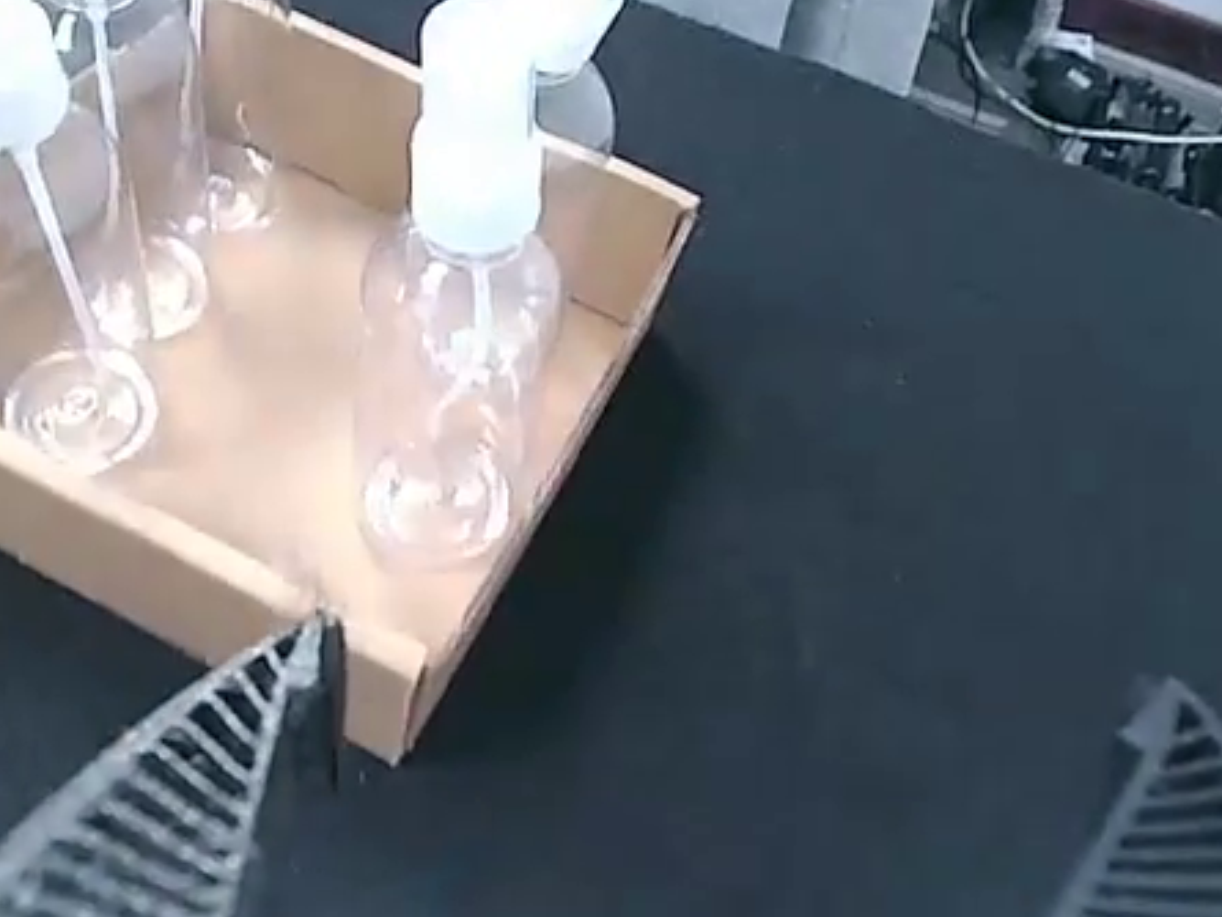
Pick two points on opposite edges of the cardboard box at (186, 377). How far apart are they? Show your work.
True size ≈ 14.9 cm
Opposite edges: (72, 589), (364, 48)
Apparent size = √((364 − 72)² + (589 − 48)²) = 615 px
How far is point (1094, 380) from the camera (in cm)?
33.0
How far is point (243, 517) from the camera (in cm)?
29.4
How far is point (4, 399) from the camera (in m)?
0.289
